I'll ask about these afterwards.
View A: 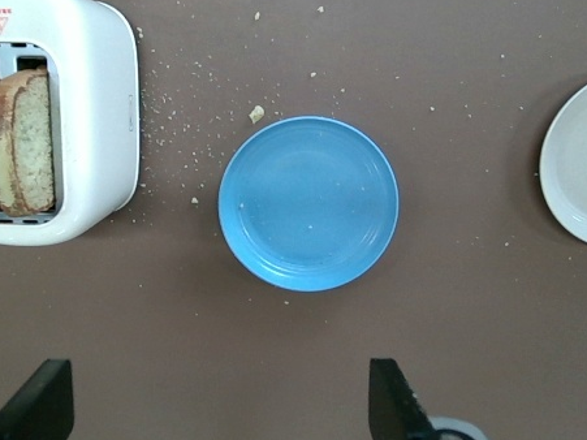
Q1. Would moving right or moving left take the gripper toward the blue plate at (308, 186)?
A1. Right.

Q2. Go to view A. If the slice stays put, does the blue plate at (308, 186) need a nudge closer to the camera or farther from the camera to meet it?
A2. Closer.

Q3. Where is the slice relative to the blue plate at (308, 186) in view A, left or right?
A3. Left.

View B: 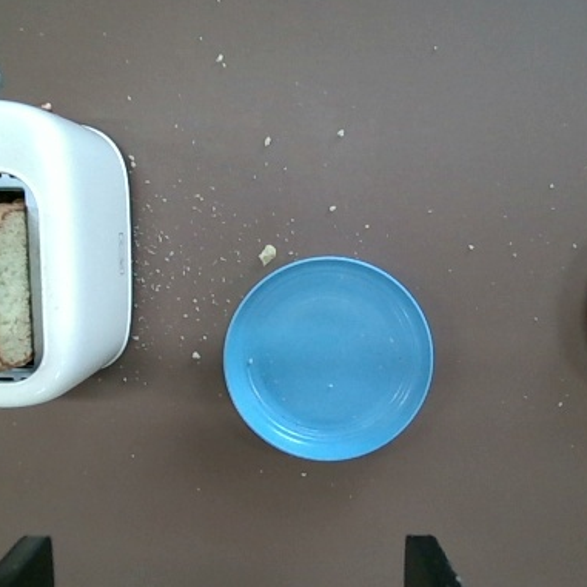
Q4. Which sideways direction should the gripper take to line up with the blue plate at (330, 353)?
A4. Right.

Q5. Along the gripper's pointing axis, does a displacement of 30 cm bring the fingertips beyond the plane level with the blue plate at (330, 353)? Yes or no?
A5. No.

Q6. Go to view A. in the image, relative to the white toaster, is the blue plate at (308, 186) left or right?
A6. Right.

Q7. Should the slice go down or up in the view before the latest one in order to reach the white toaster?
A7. Up.

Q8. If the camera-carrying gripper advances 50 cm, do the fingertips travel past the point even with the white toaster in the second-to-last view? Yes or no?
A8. Yes.

